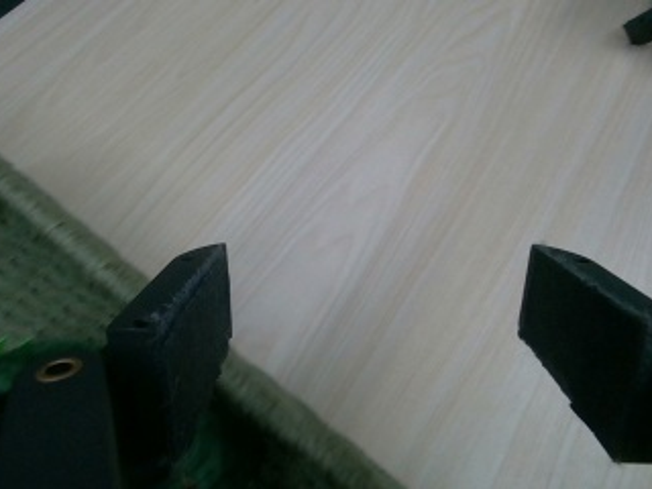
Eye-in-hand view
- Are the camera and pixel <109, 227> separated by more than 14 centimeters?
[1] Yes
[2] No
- [1]
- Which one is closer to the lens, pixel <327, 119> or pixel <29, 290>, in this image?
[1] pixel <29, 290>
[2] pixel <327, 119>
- [1]
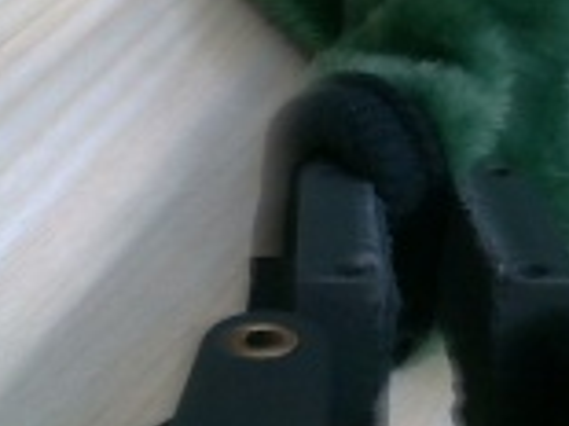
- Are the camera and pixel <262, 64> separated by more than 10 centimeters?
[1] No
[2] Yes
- [2]
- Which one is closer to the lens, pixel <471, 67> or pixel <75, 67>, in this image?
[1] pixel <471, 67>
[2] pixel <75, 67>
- [1]
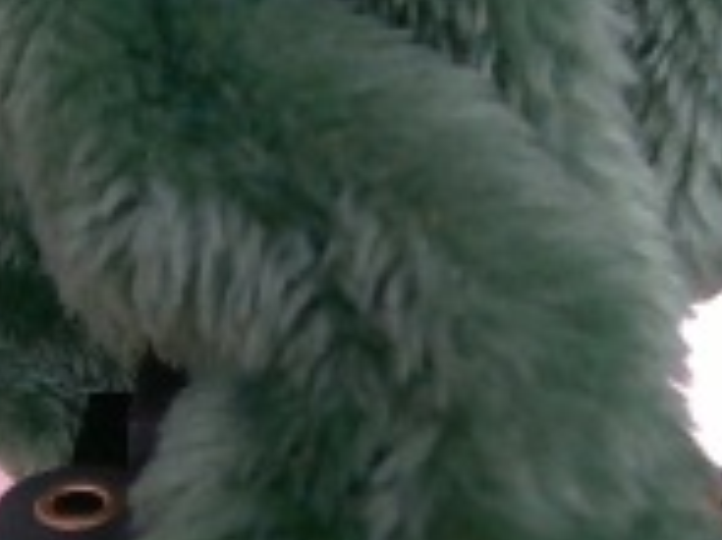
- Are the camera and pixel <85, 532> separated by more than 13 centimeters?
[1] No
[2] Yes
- [1]
